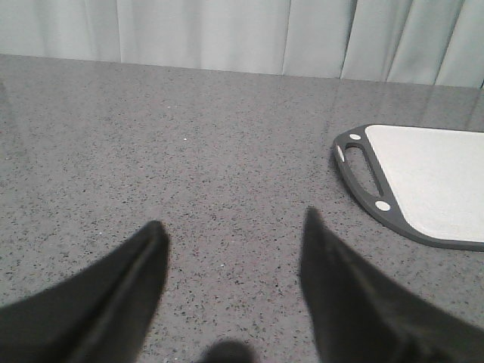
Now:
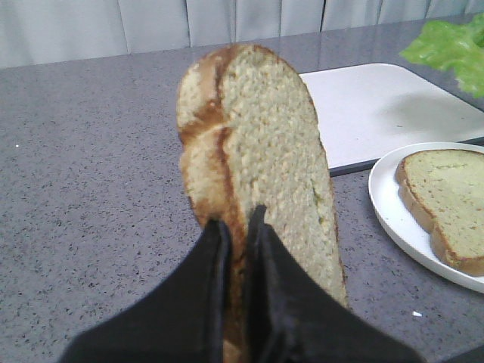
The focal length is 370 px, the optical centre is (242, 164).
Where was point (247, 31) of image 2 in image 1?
[401, 73]
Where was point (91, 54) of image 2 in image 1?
[250, 68]
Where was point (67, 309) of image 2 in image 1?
[216, 297]
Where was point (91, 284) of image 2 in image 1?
[236, 281]
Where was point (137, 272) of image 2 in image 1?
[276, 284]
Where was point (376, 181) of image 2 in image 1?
out of view
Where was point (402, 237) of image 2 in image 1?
out of view
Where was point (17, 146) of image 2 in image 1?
[185, 139]
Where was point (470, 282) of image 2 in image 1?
out of view
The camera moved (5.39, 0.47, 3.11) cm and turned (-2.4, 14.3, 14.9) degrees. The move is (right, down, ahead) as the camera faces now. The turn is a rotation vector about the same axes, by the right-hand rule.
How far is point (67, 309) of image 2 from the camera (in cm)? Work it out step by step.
Same point in image 1: (216, 297)
Lens distortion: small
With the camera's turn undone = (216, 297) rotated by (2.4, -14.3, -14.9) degrees = (157, 299)
Parallax in x = 157 - 67 = 90 px
Pixels from centre = 157 - 242 = -85 px
Depth = (focal length * move right - pixels from centre * move ahead) / parallax = (370 * 5.39 - (-85) * 3.11) / 90 = (1994.3 - (-264.35)) / 90 = 2258.65 / 90 = 25.1 cm
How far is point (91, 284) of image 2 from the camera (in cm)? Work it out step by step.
Same point in image 1: (236, 281)
Lens distortion: small
With the camera's turn undone = (236, 281) rotated by (2.4, -14.3, -14.9) degrees = (172, 277)
Parallax in x = 172 - 91 = 81 px
Pixels from centre = 172 - 242 = -70 px
Depth = (focal length * move right - pixels from centre * move ahead) / parallax = (370 * 5.39 - (-70) * 3.11) / 81 = (1994.3 - (-217.7)) / 81 = 2212 / 81 = 27.3 cm
